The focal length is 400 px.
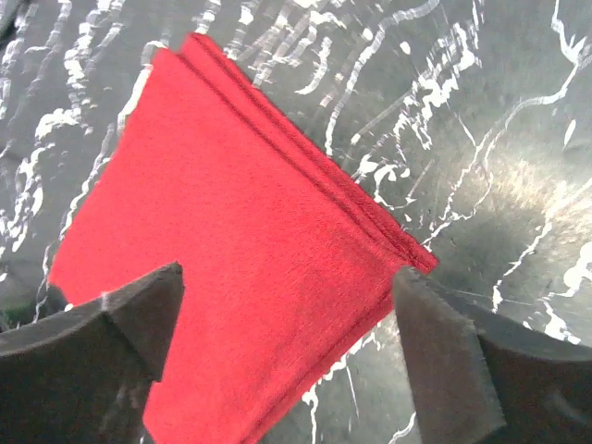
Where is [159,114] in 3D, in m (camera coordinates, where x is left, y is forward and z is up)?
(0.109, 0.324, 0.086)

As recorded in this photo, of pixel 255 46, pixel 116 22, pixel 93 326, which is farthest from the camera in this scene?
pixel 116 22

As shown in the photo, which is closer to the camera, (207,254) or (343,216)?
(343,216)

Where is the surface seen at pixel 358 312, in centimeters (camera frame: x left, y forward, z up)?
(-3.8, 24.3, -5.5)

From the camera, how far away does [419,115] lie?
0.23 meters

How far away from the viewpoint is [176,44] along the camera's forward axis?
32.4 centimetres

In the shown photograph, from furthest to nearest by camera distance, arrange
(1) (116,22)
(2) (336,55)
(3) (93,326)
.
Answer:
(1) (116,22), (2) (336,55), (3) (93,326)

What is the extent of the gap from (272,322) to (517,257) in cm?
15.5

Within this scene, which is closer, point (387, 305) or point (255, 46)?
point (387, 305)

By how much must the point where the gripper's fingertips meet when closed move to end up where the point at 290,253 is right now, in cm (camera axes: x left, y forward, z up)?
(-0.1, 11.6, -0.2)

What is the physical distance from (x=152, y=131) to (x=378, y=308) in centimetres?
22.6

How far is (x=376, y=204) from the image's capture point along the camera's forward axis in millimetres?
245

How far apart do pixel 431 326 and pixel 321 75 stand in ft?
0.67

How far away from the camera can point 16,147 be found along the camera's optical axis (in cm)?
42.7

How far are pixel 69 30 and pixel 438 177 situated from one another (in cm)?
37.0

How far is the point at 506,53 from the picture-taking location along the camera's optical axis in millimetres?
214

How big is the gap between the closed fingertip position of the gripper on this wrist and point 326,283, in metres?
0.11

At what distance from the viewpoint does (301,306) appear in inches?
10.25

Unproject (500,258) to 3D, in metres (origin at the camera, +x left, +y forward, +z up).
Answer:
(-0.112, 0.215, -0.020)

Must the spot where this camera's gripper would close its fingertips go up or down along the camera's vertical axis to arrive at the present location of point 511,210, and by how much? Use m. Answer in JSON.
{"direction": "up", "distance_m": 0.025}

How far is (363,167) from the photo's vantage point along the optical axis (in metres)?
0.25

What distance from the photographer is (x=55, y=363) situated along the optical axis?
7.4 cm

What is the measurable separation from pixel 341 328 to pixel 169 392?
16.4 centimetres

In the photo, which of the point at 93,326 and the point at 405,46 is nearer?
the point at 93,326

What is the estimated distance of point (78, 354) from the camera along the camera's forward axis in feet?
0.27

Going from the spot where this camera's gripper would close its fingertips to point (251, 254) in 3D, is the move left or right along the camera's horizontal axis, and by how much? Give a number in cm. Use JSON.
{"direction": "left", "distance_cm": 2.7}
